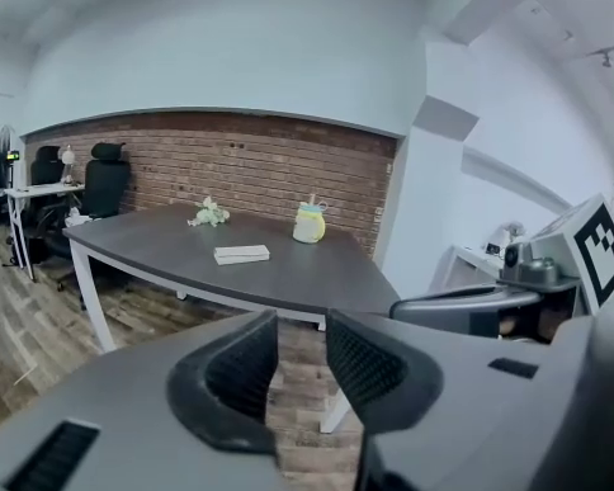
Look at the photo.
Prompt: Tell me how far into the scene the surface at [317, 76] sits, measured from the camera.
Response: 895 millimetres.

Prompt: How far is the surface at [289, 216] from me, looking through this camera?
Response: I'd say 1298 millimetres.

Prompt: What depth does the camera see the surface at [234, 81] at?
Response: Maybe 898 millimetres.

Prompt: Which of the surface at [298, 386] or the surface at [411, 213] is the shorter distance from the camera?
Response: Pretty sure it's the surface at [298, 386].

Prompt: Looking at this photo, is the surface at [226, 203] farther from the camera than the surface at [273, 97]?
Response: Yes.

